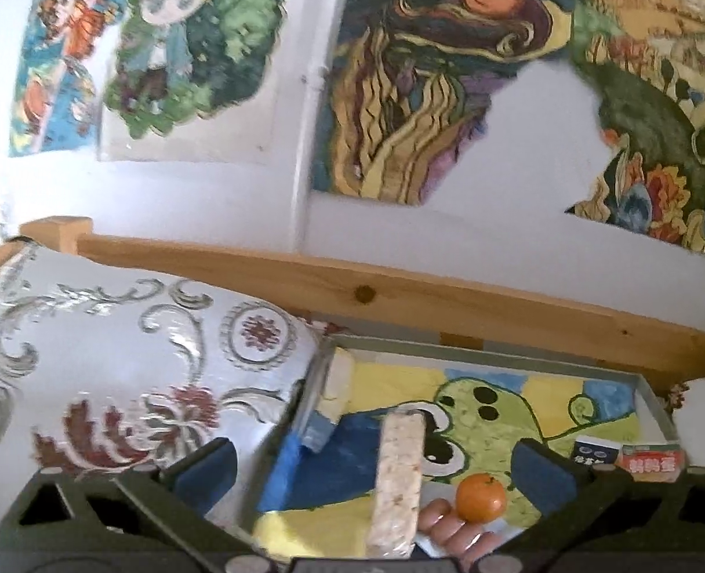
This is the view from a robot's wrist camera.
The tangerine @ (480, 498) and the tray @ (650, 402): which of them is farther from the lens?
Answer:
the tray
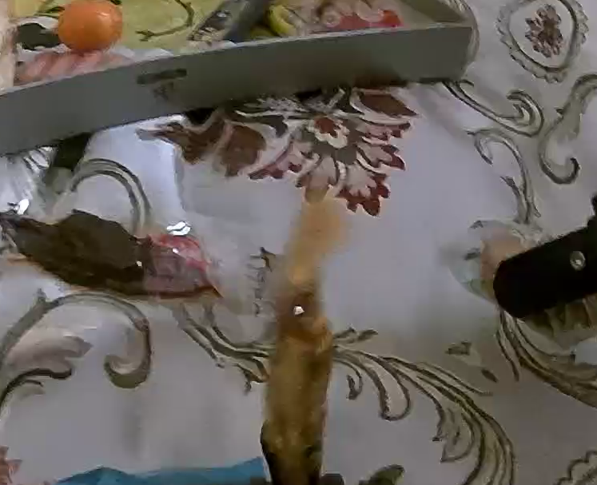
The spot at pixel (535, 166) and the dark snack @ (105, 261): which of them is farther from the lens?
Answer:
the spot at pixel (535, 166)
